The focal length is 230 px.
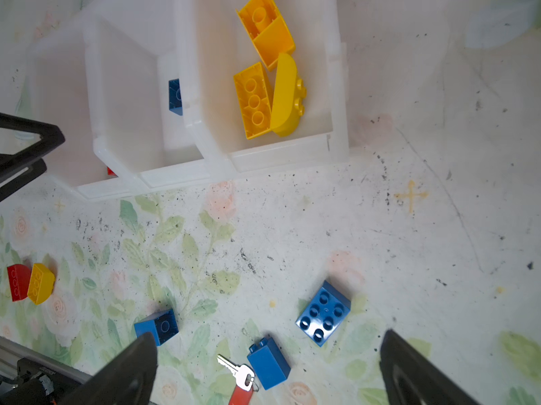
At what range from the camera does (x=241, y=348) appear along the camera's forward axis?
268mm

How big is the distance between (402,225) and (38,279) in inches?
22.55

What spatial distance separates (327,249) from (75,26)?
35.2cm

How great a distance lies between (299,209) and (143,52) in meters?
0.265

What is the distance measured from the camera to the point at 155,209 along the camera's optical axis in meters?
0.316

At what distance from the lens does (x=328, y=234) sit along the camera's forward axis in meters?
0.231

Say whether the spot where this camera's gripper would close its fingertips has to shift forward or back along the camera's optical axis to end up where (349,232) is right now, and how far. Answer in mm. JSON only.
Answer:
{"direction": "forward", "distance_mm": 131}

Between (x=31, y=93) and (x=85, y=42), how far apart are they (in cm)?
11.2

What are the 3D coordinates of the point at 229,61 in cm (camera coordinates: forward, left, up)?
(23.6, 4.2, 13.4)

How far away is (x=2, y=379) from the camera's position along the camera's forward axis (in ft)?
1.460

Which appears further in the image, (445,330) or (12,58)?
(12,58)

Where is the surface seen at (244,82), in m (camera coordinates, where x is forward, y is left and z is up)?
(0.239, 0.028, 0.115)

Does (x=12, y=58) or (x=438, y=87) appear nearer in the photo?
(x=438, y=87)

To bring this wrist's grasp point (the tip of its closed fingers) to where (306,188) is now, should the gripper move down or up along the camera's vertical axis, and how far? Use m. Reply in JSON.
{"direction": "up", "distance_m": 0.067}

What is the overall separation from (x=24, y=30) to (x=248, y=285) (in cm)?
60.7

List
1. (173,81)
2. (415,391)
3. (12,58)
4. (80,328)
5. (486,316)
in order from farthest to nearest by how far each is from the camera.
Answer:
(12,58) → (80,328) → (173,81) → (486,316) → (415,391)

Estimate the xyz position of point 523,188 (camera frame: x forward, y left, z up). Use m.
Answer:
(0.179, -0.196, 0.010)

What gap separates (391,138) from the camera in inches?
8.31

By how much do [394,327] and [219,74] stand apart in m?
0.276

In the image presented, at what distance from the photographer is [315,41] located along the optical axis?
0.233 metres

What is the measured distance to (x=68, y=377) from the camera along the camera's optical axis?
39.2 centimetres

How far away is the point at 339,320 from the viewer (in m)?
0.209

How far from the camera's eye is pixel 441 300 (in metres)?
0.197

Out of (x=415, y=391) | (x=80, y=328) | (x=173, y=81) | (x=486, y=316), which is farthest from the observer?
(x=80, y=328)

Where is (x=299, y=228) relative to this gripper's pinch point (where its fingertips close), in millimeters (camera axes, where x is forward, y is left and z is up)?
(149, -31, 27)

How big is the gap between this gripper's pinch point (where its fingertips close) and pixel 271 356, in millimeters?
176
